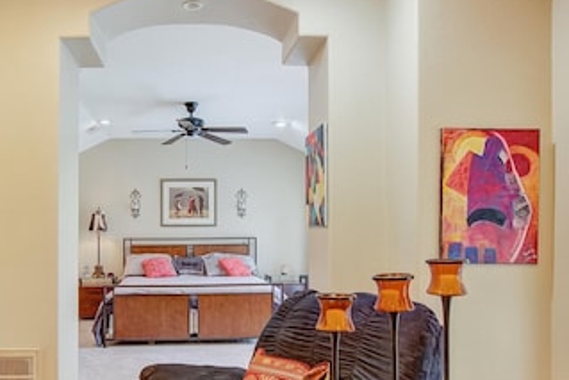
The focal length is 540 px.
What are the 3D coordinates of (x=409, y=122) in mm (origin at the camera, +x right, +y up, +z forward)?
(608, 337, 2940)

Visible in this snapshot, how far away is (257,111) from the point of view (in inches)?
256

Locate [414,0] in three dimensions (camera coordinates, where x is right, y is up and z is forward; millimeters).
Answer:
(614, 932, 2910)

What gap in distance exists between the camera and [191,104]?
5840mm

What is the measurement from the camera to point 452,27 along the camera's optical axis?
9.57 ft

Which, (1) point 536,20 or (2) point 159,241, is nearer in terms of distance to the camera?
(1) point 536,20

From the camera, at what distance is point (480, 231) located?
2.86 meters

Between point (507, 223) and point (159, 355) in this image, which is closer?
point (507, 223)

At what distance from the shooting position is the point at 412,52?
2916 mm

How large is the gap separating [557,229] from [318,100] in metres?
1.47

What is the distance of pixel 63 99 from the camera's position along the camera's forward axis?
120 inches

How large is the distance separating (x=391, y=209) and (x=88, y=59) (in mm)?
2089

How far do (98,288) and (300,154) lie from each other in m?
3.54

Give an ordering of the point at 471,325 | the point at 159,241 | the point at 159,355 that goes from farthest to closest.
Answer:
the point at 159,241 → the point at 159,355 → the point at 471,325

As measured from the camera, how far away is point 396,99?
3107mm

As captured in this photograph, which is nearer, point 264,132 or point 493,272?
point 493,272

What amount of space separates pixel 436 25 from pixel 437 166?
695mm

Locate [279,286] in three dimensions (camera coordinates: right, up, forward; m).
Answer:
(-0.11, -1.27, 7.07)

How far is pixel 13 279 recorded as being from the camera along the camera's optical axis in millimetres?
2821

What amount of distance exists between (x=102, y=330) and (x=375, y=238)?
11.8ft

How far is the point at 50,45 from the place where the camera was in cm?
295

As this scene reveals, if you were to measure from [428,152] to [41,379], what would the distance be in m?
2.42

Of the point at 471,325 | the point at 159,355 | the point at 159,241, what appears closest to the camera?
the point at 471,325
